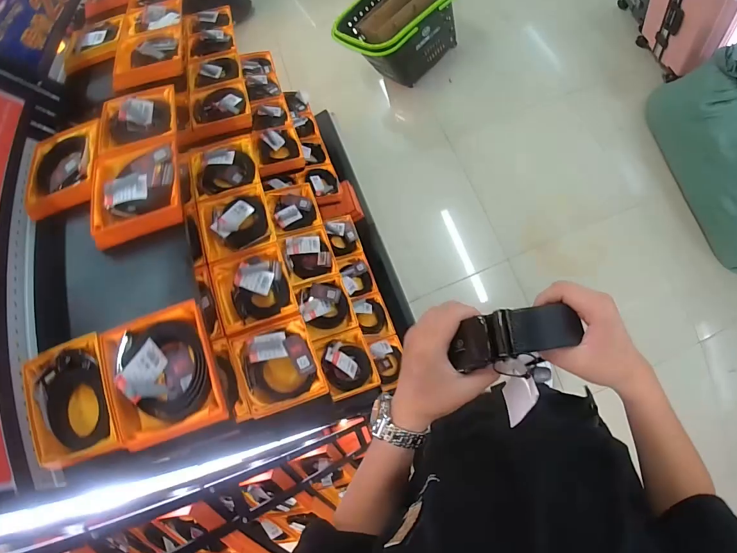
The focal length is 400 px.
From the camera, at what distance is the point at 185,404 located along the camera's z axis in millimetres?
451

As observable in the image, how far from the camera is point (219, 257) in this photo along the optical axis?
76.8 cm

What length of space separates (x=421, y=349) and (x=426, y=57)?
1.72 m

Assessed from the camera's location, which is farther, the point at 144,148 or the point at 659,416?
the point at 144,148

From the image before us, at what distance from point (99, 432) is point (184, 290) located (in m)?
0.24

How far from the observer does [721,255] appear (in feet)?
3.50

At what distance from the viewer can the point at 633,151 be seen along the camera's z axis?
1.34 m

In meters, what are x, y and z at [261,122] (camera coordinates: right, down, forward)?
(-0.370, -0.519, 1.232)

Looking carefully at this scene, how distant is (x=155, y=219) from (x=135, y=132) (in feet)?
0.74

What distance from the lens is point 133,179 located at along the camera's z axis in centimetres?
53.5

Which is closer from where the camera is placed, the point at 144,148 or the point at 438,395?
the point at 438,395

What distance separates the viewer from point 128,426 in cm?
40.8

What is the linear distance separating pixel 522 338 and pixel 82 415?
1.777ft

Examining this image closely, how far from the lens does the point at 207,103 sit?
91.9 centimetres

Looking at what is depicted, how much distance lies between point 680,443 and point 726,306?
1384mm

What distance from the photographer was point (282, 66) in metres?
2.25

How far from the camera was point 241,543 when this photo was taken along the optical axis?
623 millimetres

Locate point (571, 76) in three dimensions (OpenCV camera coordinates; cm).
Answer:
(88.7, -97.1, 150.3)

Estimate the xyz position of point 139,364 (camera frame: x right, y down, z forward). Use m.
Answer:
(-0.284, 0.096, 0.417)

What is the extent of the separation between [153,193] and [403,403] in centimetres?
50.0
